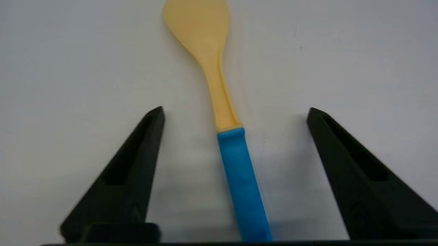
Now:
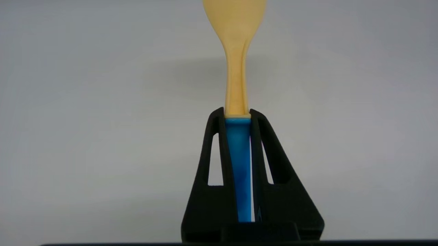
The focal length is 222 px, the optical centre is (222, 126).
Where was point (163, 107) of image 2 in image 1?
[114, 61]
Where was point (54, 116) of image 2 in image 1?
out of view
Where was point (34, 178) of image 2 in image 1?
out of view
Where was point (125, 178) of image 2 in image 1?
[43, 177]
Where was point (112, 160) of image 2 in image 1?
[23, 146]
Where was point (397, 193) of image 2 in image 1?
out of view
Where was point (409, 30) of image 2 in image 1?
out of view
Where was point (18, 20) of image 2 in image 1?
out of view
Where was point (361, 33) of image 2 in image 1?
out of view
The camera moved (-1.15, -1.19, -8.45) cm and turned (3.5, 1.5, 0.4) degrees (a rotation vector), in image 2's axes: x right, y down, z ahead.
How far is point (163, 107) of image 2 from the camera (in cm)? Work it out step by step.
In image 1: (114, 61)
Lens distortion: small
With the camera's turn undone = (114, 61) rotated by (-3.5, -1.5, -0.4) degrees = (108, 76)
Shift in x = 108 - 163 = -55 px
Pixels from centre = 108 - 222 = -114 px
Depth = (focal length × move right - pixels from centre × move ahead) / shift = (222 × (-1.15) - (-114) × (-8.45)) / (-55) = (-255.3 - 963.3) / (-55) = -1218.6 / (-55) = 22.2 cm
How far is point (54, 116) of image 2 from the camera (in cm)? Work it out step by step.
In image 1: out of view, so can't triangulate
Estimated depth ≈ 20.9 cm
